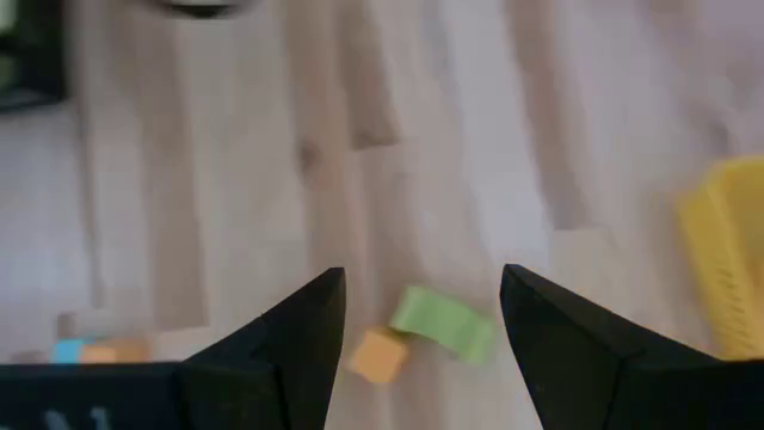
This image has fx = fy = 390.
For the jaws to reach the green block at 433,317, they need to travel 21mm to the right, 103mm down and 130mm forward.
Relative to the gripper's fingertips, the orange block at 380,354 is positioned 16mm to the left, 116mm down and 108mm forward.
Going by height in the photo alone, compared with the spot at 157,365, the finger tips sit higher.
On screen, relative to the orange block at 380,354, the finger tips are higher.
